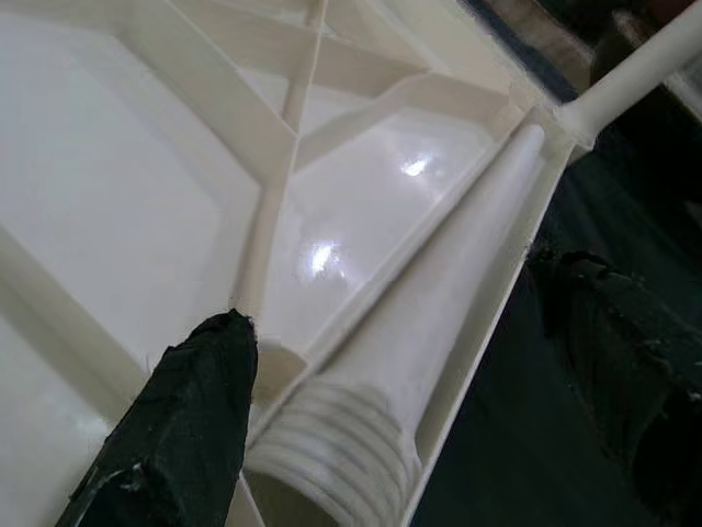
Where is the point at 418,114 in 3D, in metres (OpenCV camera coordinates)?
(0.044, -0.095, 0.295)

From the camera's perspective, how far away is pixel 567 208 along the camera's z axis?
0.39m

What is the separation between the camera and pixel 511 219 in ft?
0.83

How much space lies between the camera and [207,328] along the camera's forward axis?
0.09 meters

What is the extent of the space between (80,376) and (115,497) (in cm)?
6.4

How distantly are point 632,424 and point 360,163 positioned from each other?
18.0 cm

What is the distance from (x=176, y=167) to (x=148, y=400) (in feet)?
0.41

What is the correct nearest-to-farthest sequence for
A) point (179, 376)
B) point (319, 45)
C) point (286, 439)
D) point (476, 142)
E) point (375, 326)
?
point (179, 376)
point (286, 439)
point (375, 326)
point (319, 45)
point (476, 142)

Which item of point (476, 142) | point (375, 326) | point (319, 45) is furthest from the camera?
point (476, 142)

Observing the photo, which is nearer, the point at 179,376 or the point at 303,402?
the point at 179,376

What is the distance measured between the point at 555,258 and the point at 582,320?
17 millimetres

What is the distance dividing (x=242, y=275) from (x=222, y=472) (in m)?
0.09

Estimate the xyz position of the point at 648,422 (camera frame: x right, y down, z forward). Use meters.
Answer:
(0.043, 0.024, 0.064)

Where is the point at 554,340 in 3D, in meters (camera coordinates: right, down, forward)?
(0.043, 0.018, 0.094)

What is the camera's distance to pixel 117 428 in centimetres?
6.5

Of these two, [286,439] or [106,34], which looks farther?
[106,34]

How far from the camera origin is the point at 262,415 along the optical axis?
4.55 inches

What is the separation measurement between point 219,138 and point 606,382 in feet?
0.56

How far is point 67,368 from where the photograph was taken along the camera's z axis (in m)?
0.11

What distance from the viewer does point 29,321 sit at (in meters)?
0.11

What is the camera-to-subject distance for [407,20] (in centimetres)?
39.3

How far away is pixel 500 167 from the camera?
29.1 cm

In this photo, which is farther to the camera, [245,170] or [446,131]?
[446,131]
